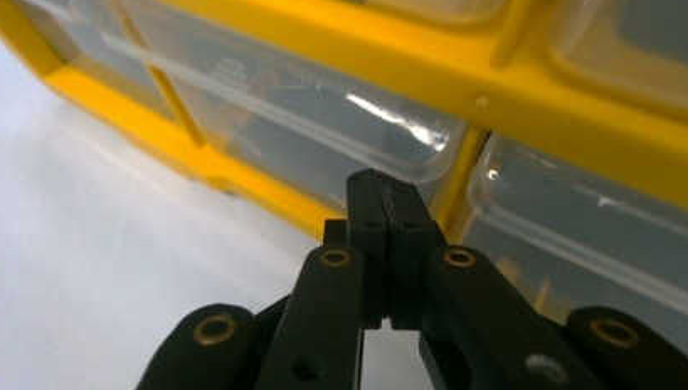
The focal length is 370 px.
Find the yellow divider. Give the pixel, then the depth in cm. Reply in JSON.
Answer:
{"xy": [463, 172], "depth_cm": 8.1}

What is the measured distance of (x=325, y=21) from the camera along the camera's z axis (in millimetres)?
72

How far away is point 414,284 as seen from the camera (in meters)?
0.076

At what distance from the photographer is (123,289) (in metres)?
0.170

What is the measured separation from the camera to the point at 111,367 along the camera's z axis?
15.2 centimetres

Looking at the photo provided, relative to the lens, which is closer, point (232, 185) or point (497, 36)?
point (497, 36)

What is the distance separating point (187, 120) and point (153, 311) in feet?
0.285

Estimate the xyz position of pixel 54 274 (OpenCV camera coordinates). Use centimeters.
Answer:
(-13.8, 3.8, 17.5)

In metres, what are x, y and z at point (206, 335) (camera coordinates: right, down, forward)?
(-0.021, 0.022, 0.056)

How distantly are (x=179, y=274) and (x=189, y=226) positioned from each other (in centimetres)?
2.6

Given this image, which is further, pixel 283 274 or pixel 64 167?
pixel 64 167

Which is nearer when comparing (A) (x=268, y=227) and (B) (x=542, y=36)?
(B) (x=542, y=36)

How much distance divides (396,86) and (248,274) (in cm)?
12.6

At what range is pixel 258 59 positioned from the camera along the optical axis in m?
0.095

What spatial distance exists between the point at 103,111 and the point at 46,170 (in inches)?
2.08

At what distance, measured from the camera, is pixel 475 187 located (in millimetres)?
76

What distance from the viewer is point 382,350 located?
5.89 inches

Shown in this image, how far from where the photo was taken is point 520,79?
6.0cm
